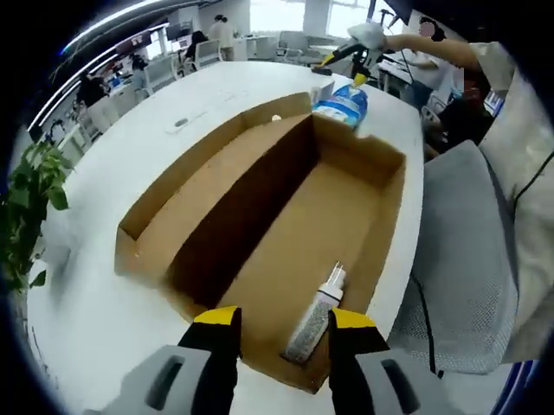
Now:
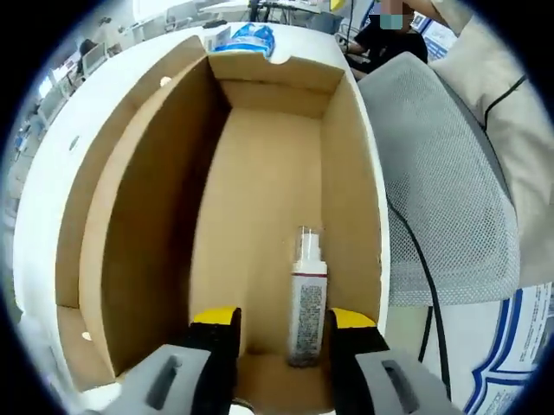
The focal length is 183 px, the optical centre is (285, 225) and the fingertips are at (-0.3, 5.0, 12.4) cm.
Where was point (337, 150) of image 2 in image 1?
[383, 215]
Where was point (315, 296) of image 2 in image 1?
[324, 311]
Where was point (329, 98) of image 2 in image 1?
[390, 176]
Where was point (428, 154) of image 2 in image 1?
[462, 236]
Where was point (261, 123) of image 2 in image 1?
[337, 179]
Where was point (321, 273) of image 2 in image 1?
[336, 297]
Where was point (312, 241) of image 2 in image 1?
[340, 274]
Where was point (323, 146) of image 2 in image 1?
[376, 211]
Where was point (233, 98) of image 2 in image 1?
[322, 150]
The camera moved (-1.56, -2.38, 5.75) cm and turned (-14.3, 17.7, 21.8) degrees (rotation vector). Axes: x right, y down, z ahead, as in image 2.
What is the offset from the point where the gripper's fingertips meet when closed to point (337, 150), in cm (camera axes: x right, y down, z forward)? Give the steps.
In image 1: (383, 215)
Lens distortion: too large to triangulate
Depth: about 15.9 cm
Right of the camera: about 5.0 cm
Down from the camera: about -7.2 cm
From the fingertips = (right, down, depth) - fingertips = (5.0, -7.2, 15.9) - (-0.3, 5.0, 12.4) = (5.3, -12.2, 3.5) cm
Would closing now pinch that exact spot? no
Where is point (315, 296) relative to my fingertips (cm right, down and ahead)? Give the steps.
In image 1: (324, 311)
Lens distortion: small
Without the rotation = (324, 311) rotated by (14.3, -17.7, -21.8) degrees = (285, 251)
Disparity in y = 251 - 296 = -45 px
Pixels from centre = 251 - 225 = 26 px
Depth = (focal length * move down - pixels from centre * move ahead) / disparity = (183 * (-2.38) - 26 * 5.75) / (-45) = (-435.54 - 149.5) / (-45) = -585.04 / (-45) = 13.0 cm
Right of the camera: about 2.3 cm
Down from the camera: about 5.4 cm
From the fingertips = (right, down, depth) - fingertips = (2.3, 5.4, 13.0) - (-0.3, 5.0, 12.4) = (2.6, 0.4, 0.6) cm
Would closing now pinch that exact spot? maybe
